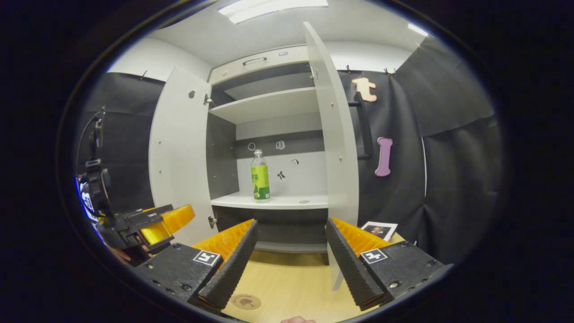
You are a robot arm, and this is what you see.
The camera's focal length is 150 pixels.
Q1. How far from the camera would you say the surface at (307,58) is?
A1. 0.406 m

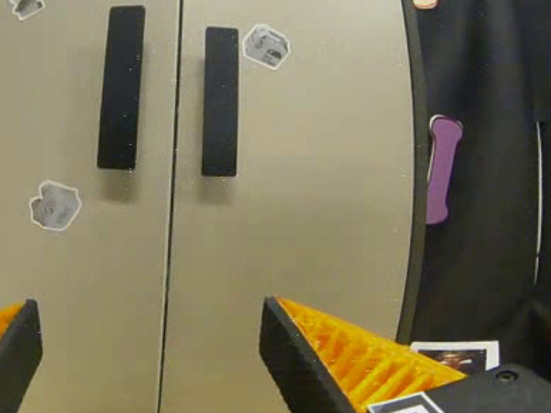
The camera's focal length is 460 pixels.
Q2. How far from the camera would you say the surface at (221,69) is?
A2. 0.377 m

